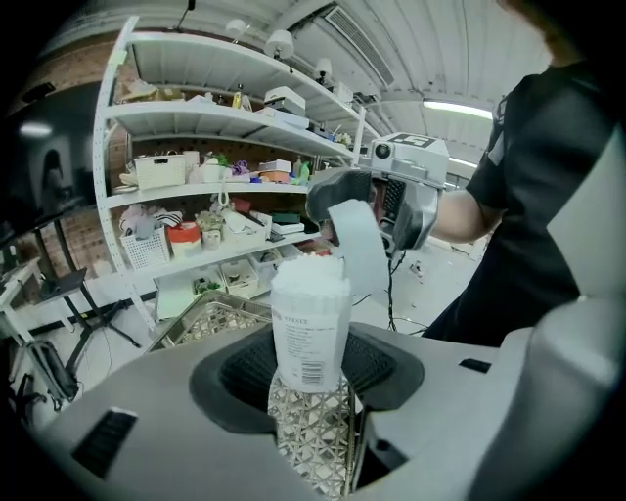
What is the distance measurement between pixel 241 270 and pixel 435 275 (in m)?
3.149

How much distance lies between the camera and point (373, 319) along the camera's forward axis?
1.380 meters

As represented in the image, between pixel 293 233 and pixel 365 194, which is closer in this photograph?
pixel 365 194

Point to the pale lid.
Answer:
(357, 245)

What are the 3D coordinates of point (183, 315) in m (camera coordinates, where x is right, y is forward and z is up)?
(-0.433, 0.393, -0.219)

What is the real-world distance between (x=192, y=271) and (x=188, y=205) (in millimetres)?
577

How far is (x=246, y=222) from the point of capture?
898 millimetres

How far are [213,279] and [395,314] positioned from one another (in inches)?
73.93

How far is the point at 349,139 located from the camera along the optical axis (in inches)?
52.25

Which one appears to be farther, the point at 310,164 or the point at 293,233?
the point at 310,164

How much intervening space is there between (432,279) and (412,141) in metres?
2.895

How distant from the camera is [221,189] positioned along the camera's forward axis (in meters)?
0.718

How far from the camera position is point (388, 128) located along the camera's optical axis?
2316 mm

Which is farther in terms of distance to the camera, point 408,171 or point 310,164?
point 310,164

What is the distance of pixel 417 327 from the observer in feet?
4.227

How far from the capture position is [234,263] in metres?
1.335

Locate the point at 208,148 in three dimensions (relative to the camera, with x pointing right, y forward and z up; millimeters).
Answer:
(-885, 991, 916)

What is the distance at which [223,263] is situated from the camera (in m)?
1.255

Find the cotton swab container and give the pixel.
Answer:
[311,333]
